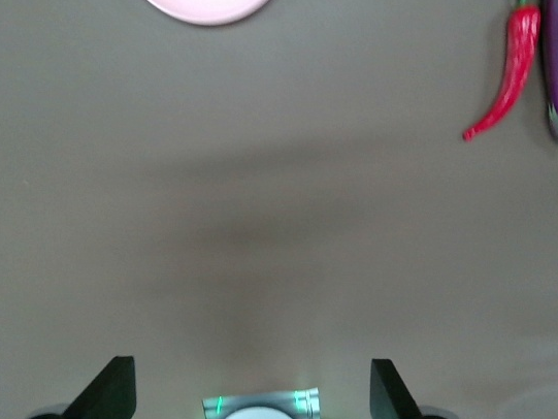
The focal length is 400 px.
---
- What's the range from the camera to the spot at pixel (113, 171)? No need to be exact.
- 52 centimeters
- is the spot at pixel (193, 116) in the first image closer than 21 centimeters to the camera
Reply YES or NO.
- NO
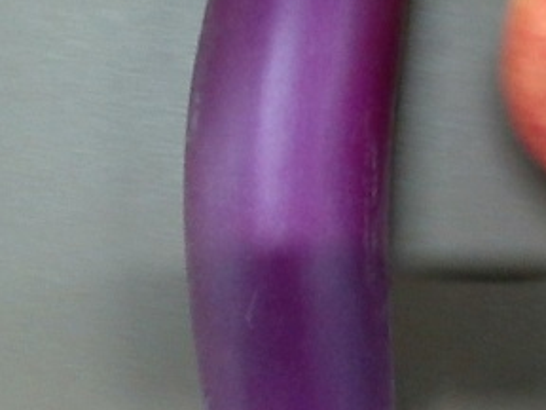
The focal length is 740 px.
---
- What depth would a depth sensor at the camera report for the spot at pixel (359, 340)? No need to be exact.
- 12 centimeters
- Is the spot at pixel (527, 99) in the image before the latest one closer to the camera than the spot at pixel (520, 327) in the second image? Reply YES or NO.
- NO
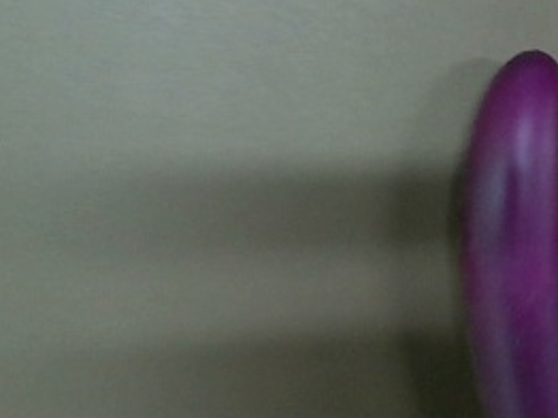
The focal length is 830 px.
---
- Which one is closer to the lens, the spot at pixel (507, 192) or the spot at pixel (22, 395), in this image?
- The spot at pixel (507, 192)
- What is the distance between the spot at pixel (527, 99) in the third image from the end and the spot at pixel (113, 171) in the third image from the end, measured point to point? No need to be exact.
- 54 centimeters
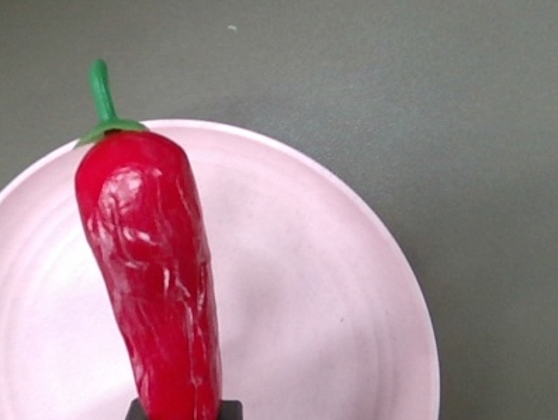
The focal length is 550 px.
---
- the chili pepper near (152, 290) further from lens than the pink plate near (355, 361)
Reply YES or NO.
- NO
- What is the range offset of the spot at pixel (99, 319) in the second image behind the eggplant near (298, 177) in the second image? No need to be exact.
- 6 centimeters
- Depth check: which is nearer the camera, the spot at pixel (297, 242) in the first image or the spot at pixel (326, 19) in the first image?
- The spot at pixel (326, 19) in the first image
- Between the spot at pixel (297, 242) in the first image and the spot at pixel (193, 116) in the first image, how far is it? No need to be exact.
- 22 centimeters
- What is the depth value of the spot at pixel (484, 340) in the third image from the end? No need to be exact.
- 16 centimeters
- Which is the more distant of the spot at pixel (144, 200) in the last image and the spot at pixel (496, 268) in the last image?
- The spot at pixel (496, 268) in the last image
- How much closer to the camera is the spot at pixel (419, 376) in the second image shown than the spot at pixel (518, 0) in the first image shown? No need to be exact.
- 30 centimeters
